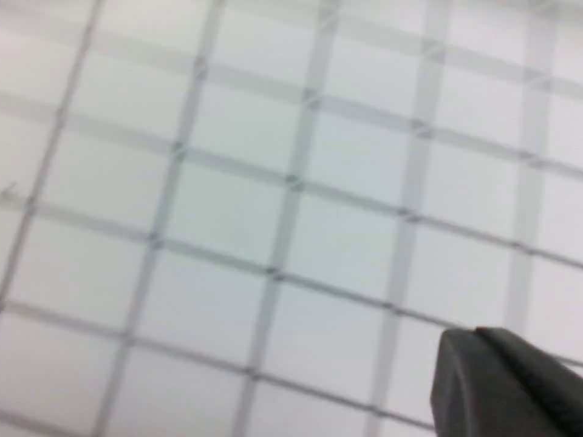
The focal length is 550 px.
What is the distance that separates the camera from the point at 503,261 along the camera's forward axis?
230 mm

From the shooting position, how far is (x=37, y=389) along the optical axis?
0.644ft

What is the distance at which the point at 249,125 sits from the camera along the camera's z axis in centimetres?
23.0

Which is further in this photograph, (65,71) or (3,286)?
(65,71)

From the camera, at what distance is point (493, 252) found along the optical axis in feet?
0.754

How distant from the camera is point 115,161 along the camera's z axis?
219mm

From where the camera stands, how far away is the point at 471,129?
0.795 feet

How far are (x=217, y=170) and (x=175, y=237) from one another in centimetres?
3.2

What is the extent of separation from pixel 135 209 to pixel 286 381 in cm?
8.9

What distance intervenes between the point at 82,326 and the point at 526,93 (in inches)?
8.31

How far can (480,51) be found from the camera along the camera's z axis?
0.829 feet

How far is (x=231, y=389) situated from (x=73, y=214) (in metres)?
0.091

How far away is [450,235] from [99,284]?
141 mm

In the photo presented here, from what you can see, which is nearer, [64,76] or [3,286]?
[3,286]

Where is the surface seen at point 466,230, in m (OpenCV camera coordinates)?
(0.072, 0.005, 0.231)

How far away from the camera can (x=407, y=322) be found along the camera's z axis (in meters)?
0.219

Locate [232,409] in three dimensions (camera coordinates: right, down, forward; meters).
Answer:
(-0.022, 0.071, 0.203)

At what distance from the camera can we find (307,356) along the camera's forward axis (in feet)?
0.692

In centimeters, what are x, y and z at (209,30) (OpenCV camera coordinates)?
(-3.5, -8.1, 23.9)

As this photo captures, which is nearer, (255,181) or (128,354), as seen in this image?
(128,354)

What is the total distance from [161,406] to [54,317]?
0.052 metres
